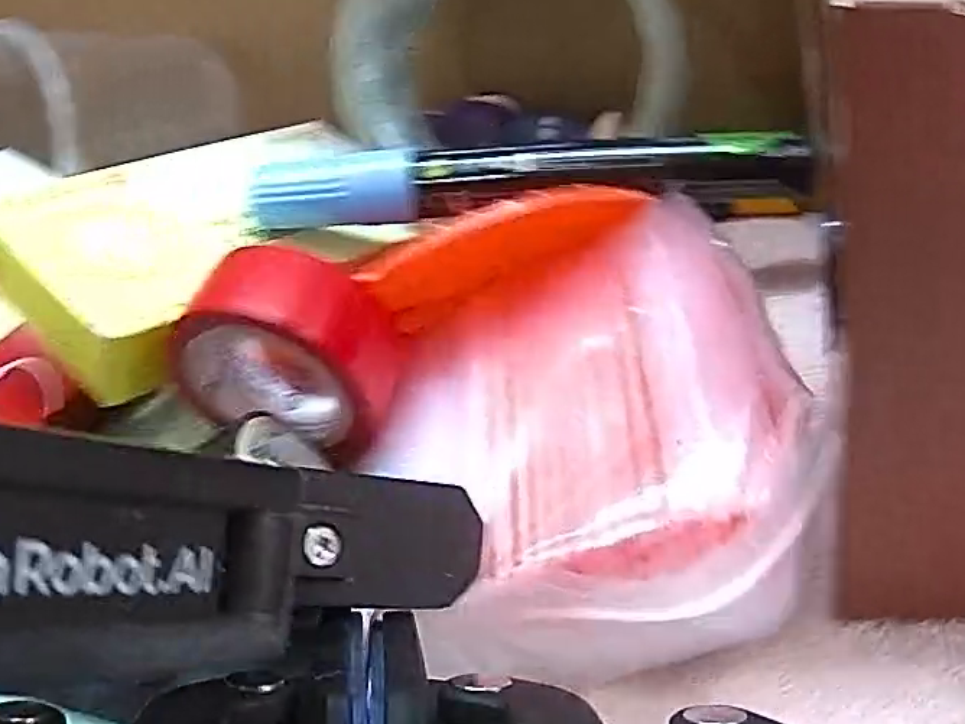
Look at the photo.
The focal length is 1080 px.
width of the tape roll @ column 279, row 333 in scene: 0.044 meters
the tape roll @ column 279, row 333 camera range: 0.203 meters
